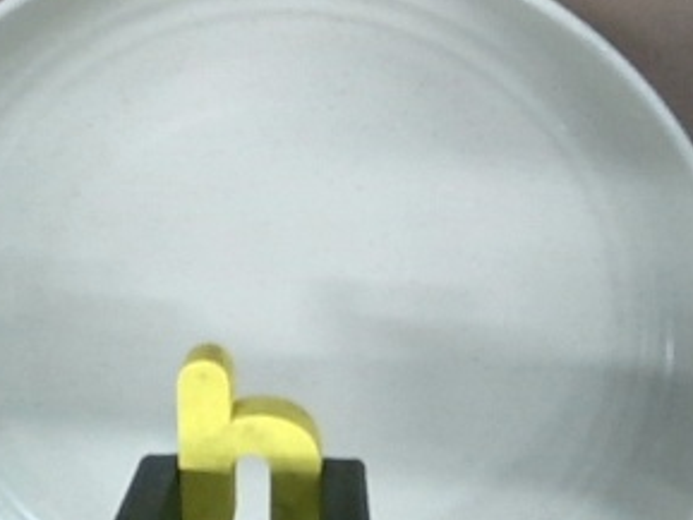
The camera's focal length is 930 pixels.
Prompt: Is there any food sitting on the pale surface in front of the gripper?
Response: No, there isn't any food on it.

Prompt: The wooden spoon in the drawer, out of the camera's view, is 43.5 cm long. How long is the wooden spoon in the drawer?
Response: 43.5 cm.

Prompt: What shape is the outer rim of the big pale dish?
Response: Its rim is round, curving like part of a circle.

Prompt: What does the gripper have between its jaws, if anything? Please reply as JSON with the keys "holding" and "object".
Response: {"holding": true, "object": "yellow letter h"}

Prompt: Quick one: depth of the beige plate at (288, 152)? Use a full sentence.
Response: The beige plate at (288, 152) sits 20cm from the camera.

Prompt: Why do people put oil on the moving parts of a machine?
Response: Oil reduces friction, so the parts move smoothly and wear out more slowly.

